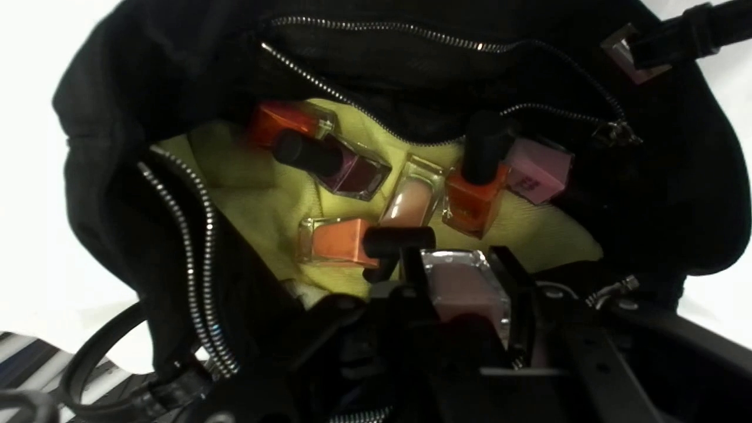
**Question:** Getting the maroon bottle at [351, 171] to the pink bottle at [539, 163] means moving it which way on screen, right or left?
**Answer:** Right.

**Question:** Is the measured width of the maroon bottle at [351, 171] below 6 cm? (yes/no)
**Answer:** Yes.

